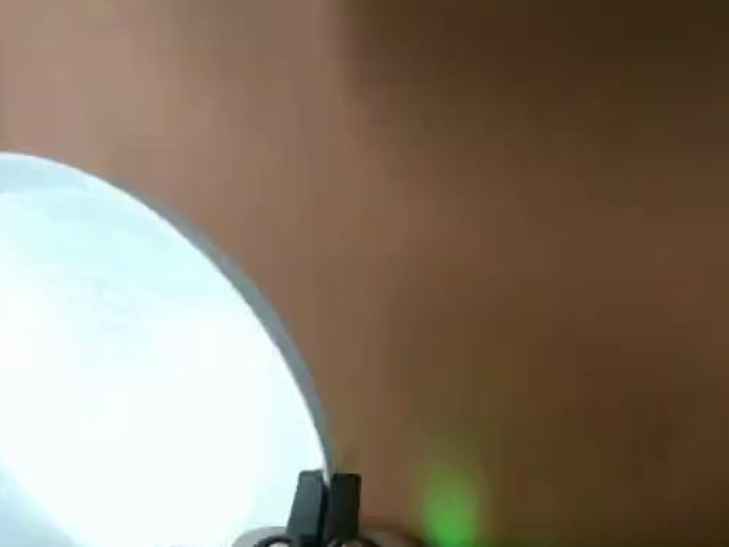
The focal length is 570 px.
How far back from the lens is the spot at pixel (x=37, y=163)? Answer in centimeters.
14.4
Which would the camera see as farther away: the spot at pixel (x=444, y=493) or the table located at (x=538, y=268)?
spot at pixel (x=444, y=493)
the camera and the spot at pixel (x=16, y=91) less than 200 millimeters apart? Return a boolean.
False
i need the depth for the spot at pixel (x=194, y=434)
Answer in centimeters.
18.1
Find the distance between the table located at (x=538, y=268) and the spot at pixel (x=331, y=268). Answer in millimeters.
130
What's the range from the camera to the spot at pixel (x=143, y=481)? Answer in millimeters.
195
